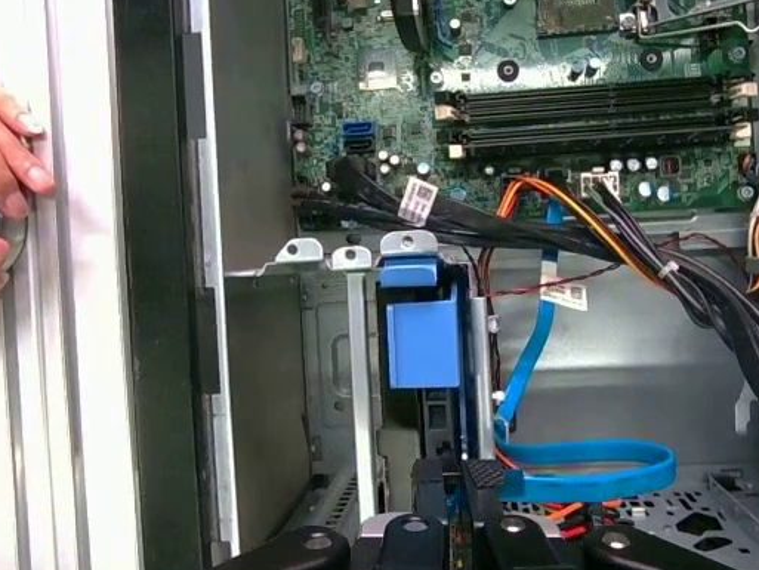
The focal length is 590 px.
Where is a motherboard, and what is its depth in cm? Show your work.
Location: (472, 45)
Edges: (289, 56), (750, 56)
Apparent size = 750 - 289 = 461 px
Real size: about 24.4 cm
Depth = focal length * real size / apparent size = 590 * 24.4 / 461 = 31.2 cm
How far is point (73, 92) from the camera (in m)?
0.361
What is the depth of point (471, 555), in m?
0.127
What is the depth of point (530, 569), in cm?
9.6
